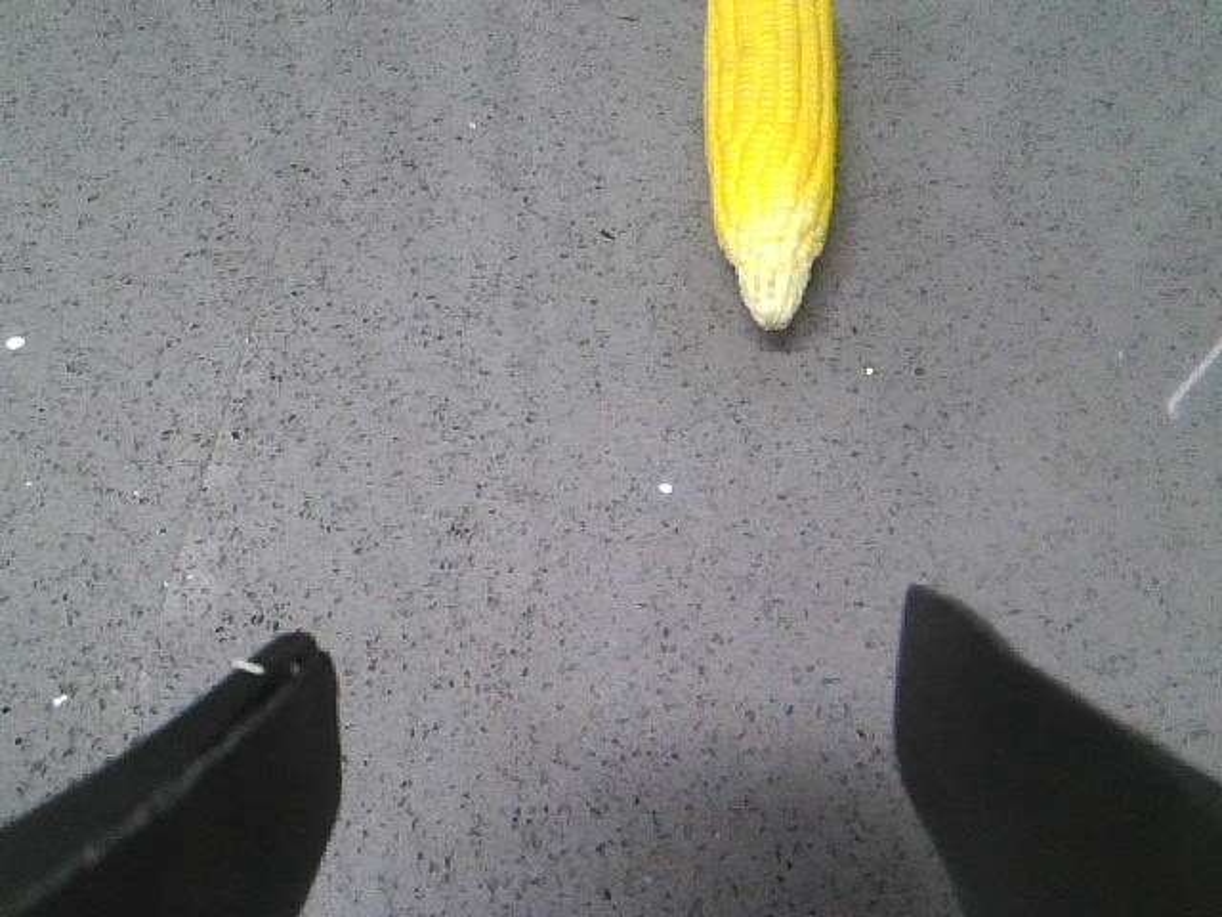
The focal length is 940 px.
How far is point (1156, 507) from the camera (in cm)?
30.6
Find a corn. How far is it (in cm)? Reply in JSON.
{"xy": [770, 48], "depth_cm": 35.0}
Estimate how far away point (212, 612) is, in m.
0.28
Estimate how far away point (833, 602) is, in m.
0.29
